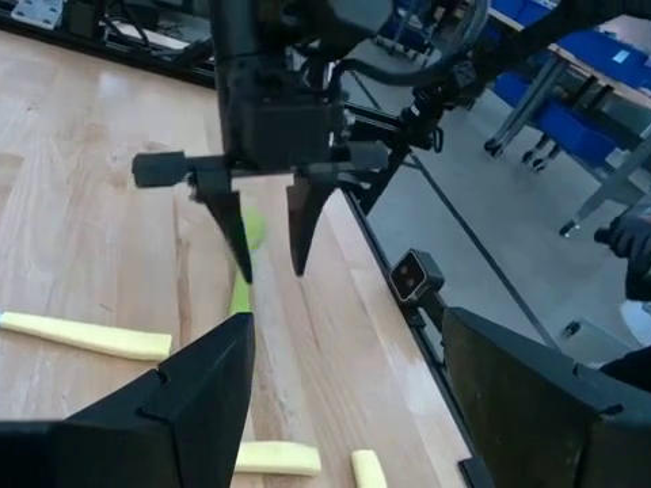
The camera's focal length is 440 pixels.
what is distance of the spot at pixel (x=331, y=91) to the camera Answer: 10.4 inches
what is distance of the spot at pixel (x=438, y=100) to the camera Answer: 32.6 inches
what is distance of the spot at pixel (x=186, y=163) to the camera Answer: 11.0 inches
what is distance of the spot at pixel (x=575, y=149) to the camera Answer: 137.0 inches
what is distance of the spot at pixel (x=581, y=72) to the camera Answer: 142.3 inches
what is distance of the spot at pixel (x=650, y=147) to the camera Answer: 122.6 inches
